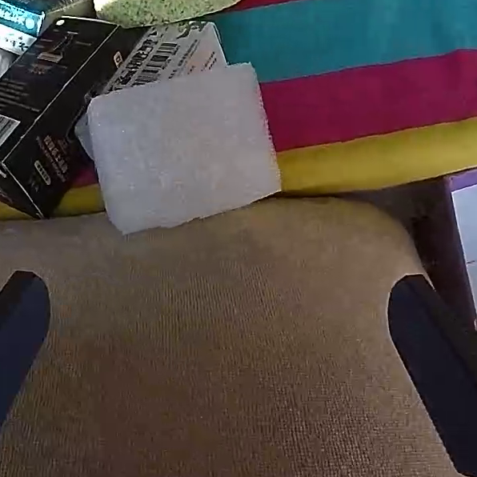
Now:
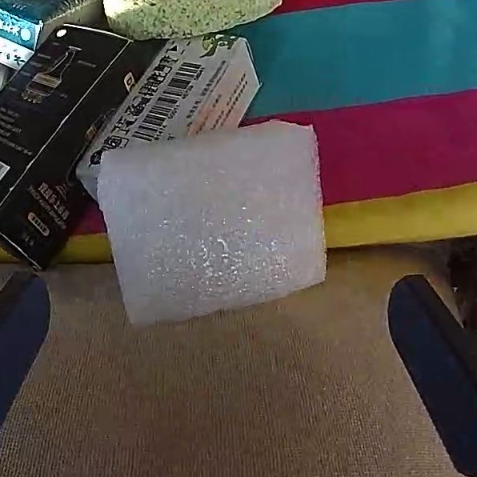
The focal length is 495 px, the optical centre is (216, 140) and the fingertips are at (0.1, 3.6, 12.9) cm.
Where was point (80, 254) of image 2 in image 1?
[76, 206]
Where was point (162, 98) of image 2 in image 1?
[145, 70]
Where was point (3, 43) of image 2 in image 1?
[10, 32]
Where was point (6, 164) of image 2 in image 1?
[17, 119]
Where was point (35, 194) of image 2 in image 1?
[41, 144]
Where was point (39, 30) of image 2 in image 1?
[41, 20]
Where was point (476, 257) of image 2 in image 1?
[432, 220]
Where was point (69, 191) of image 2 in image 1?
[68, 147]
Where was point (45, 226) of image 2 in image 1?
[48, 175]
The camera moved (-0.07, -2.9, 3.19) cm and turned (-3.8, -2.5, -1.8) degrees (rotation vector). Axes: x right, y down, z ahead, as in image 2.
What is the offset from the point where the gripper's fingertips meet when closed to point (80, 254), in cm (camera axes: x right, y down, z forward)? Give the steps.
In image 1: (76, 206)
Lens distortion: small
Corrected for the turn = (76, 206) rotated by (3.8, 2.5, 1.8) degrees = (98, 168)
Disparity in y = 168 - 254 = -86 px
Pixels from centre = 168 - 140 = 28 px
Depth = (focal length * move down - pixels from centre * move ahead) / disparity = (495 * (-2.9) - 28 * 3.19) / (-86) = (-1435.5 - 89.32) / (-86) = -1524.82 / (-86) = 17.7 cm
Right of the camera ~ -5.1 cm
Down from the camera ~ 4.3 cm
Offset = (right, down, depth) - fingertips = (-5.1, 4.3, 17.7) - (0.1, 3.6, 12.9) = (-5.2, 0.7, 4.8) cm
Between the fingers? no
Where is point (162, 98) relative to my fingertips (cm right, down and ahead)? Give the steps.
In image 1: (145, 70)
Lens distortion: small
Corrected for the turn = (145, 70) rotated by (3.8, 2.5, 1.8) degrees = (169, 35)
Disparity in y = 35 - 98 = -63 px
Pixels from centre = 35 - 140 = -105 px
Depth = (focal length * move down - pixels from centre * move ahead) / disparity = (495 * (-2.9) - (-105) * 3.19) / (-63) = (-1435.5 - (-334.95)) / (-63) = -1100.55 / (-63) = 17.5 cm
Right of the camera = (x - centre x) * depth / focal length = (162 - 216) * 17.5 / 495 = -1.9 cm
Down from the camera = (y - centre y) * depth / focal length = (98 - 140) * 17.5 / 495 = -1.5 cm
Offset = (right, down, depth) - fingertips = (-1.9, -1.5, 17.5) - (0.1, 3.6, 12.9) = (-2.0, -5.1, 4.6) cm
Between the fingers? no
